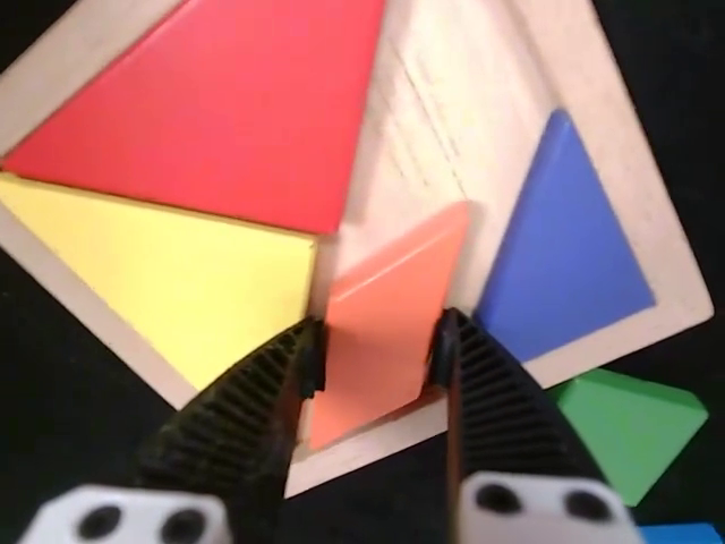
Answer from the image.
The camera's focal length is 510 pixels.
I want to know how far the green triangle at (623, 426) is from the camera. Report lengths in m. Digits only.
0.124
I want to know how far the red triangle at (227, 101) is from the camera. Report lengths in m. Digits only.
0.094
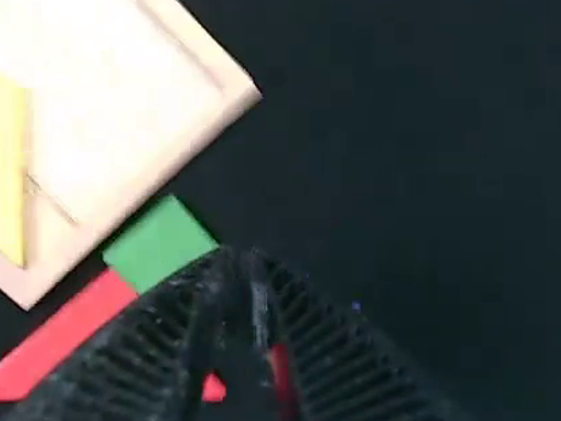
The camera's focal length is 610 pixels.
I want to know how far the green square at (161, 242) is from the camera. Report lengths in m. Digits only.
0.238
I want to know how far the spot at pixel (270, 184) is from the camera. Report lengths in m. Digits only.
0.256
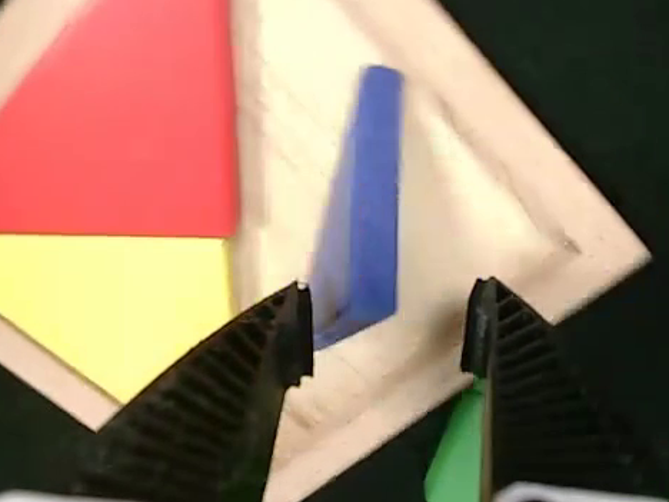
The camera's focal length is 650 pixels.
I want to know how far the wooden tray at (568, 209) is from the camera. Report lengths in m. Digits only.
0.134
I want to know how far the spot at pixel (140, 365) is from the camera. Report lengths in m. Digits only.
0.154
